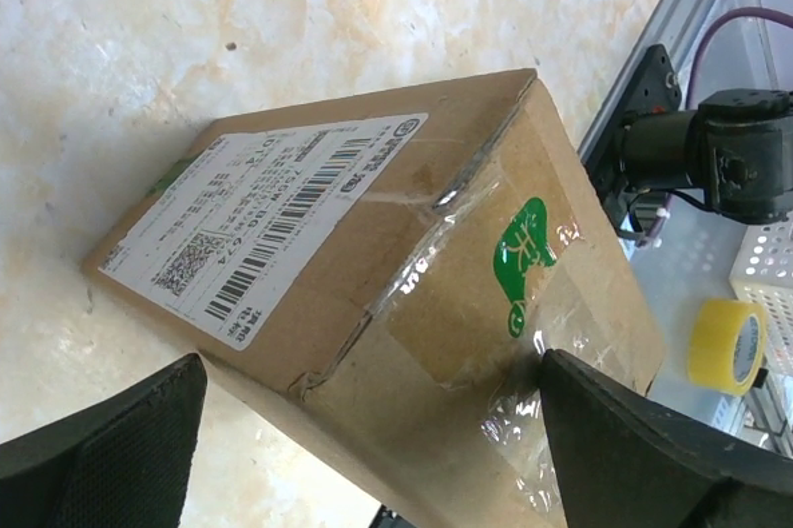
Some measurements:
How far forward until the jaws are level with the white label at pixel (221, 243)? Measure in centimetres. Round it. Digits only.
4
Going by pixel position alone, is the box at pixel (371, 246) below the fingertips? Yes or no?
No.
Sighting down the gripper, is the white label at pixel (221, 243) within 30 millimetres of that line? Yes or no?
No.
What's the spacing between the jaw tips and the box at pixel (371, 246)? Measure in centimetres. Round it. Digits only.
4
